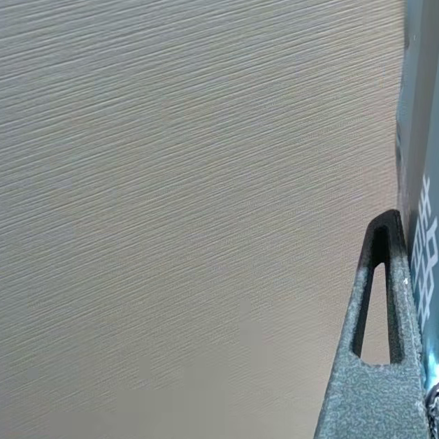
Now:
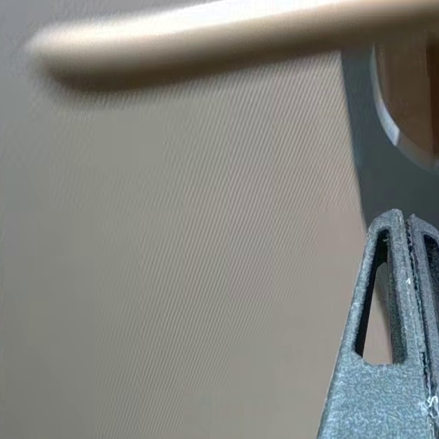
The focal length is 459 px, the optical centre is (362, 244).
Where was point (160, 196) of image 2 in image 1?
[136, 74]
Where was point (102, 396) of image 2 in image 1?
[88, 373]
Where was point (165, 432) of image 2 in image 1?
[176, 406]
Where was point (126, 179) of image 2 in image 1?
[81, 46]
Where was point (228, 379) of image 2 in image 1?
[248, 329]
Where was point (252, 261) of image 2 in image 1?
[270, 168]
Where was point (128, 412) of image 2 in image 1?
[126, 388]
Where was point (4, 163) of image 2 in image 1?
out of view
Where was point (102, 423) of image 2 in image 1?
[93, 408]
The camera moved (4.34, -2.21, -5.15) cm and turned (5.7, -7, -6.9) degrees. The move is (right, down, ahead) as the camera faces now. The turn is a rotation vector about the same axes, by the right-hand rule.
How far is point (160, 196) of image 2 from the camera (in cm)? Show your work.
Match in image 1: (136, 74)
Lens distortion: small
With the camera's turn undone = (136, 74) rotated by (-5.7, 7, 6.9) degrees = (225, 110)
Parallax in y = 110 - 196 = -86 px
Pixels from centre = 110 - 244 = -134 px
Depth = (focal length * move down - pixels from centre * move ahead) / parallax = (459 * (-2.21) - (-134) * (-5.15)) / (-86) = (-1014.39 - 690.1) / (-86) = -1704.49 / (-86) = 19.8 cm
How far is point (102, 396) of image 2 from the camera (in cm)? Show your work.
Match in image 1: (88, 373)
Lens distortion: small
With the camera's turn undone = (88, 373) rotated by (-5.7, 7, 6.9) degrees = (137, 384)
Parallax in x = 137 - 102 = 35 px
Pixels from centre = 137 - 362 = -225 px
Depth = (focal length * move right - pixels from centre * move ahead) / parallax = (459 * 4.34 - (-225) * (-5.15)) / 35 = (1992.06 - 1158.75) / 35 = 833.31 / 35 = 23.8 cm
